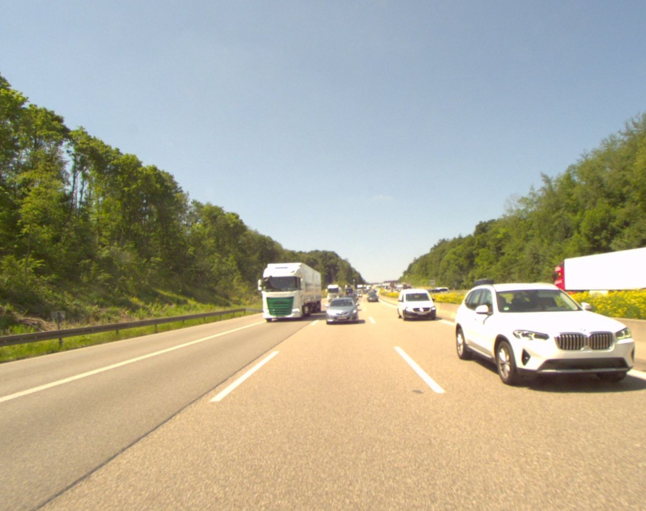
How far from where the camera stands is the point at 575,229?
77.4 meters

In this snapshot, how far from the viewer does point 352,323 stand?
24.5m

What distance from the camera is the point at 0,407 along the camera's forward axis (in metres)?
7.50

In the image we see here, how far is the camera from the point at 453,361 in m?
10.2

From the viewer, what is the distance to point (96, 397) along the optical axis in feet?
26.1

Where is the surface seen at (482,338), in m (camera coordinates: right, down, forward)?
(3.02, 1.57, 8.02)

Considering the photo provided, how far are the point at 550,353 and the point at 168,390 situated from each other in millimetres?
7073

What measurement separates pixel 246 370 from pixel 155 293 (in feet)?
199

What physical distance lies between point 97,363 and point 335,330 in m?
10.4

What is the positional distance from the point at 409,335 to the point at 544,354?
922 centimetres

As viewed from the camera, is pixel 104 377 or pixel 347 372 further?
pixel 104 377

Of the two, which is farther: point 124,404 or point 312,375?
point 312,375

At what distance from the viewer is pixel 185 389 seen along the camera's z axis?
8340mm

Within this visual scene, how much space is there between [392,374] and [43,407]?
6220 millimetres

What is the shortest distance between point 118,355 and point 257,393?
8.82 m

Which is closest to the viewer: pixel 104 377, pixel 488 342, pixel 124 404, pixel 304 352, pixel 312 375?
pixel 124 404

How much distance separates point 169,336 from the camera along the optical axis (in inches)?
845

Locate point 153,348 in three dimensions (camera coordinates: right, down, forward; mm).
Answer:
(-6122, 3432, 16052)

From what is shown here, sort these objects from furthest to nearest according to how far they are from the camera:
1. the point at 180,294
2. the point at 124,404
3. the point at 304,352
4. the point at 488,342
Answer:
the point at 180,294
the point at 304,352
the point at 488,342
the point at 124,404

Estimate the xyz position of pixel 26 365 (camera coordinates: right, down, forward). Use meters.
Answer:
(-8.55, 3.24, 12.92)

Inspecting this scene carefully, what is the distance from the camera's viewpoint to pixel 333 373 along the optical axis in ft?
30.7

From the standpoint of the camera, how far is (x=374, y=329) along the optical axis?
20014mm

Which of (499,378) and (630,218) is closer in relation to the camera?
(499,378)
